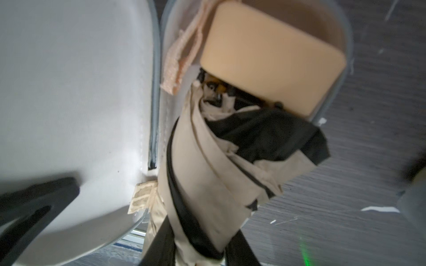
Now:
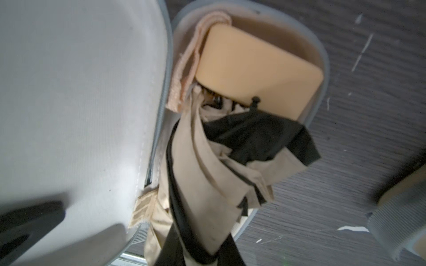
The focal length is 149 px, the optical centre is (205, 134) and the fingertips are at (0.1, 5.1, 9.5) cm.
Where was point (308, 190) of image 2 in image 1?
[327, 170]
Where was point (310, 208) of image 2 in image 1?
[330, 188]
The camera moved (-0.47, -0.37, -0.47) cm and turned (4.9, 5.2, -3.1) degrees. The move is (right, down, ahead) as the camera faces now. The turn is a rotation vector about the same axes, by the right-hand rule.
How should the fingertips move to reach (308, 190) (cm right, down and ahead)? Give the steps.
Match in image 1: (327, 170)
Lens distortion: small
Without the rotation = (327, 170) rotated by (-4.9, -5.2, 3.1) degrees = (306, 187)
Shift in y = 187 - 190 = -3 px, too small to triangulate
Depth ≈ 11.0 cm
Right of the camera ≈ 7.6 cm
Down from the camera ≈ 3.9 cm
Offset = (right, down, depth) - fingertips = (7.6, 3.9, 11.0) - (0.1, 5.1, 9.5) = (7.5, -1.2, 1.5) cm
Between the fingers? no
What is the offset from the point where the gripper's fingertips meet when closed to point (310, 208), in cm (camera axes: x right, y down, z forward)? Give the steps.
Match in image 1: (330, 188)
Lens distortion: small
Without the rotation = (330, 188) rotated by (-4.9, -5.2, 3.1) degrees = (309, 205)
Shift in y = 205 - 208 = -3 px, too small to triangulate
Depth ≈ 11.9 cm
Right of the camera ≈ 8.4 cm
Down from the camera ≈ 5.5 cm
Offset = (right, down, depth) - fingertips = (8.4, 5.5, 11.9) - (0.1, 5.1, 9.5) = (8.3, 0.4, 2.4) cm
Between the fingers? no
